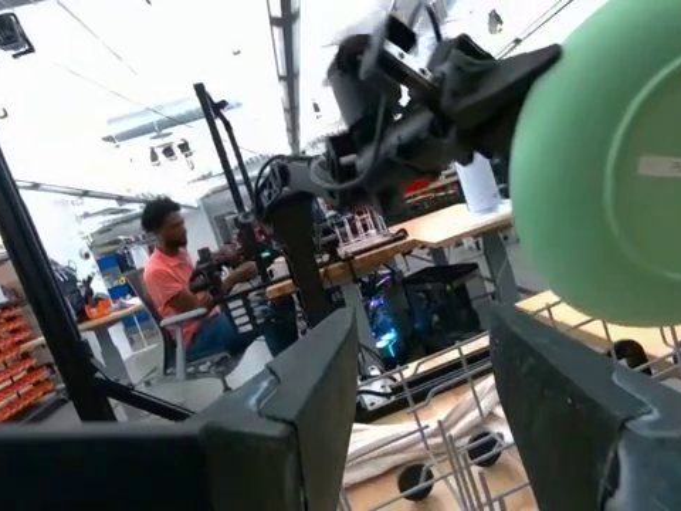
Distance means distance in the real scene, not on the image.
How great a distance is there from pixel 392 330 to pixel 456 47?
3.09m

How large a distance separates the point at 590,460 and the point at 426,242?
8.381ft

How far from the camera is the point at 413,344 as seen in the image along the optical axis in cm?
334.0

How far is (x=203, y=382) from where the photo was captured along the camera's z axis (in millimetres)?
2688

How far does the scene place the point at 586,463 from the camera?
0.06 metres

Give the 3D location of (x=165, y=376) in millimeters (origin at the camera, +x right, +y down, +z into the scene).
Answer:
(-964, 673, 2629)

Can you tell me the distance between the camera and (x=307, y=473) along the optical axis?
0.07 meters

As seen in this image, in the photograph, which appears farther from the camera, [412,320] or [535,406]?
[412,320]

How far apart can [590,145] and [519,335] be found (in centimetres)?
23.2

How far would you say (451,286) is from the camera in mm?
3124

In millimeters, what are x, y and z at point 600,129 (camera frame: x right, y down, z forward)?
(157, -76, 263)

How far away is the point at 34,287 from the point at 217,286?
197.1cm

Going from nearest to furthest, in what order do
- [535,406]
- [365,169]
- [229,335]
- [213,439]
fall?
[213,439]
[535,406]
[365,169]
[229,335]

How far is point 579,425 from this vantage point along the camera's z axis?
0.07 meters

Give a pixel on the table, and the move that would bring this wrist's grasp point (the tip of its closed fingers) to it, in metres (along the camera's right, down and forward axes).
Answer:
(114, 318), offset (-1.640, 0.436, 3.337)

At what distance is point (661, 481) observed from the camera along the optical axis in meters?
0.05

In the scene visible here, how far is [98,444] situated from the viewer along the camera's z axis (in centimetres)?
3.6

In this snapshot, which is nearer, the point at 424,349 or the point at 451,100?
the point at 451,100
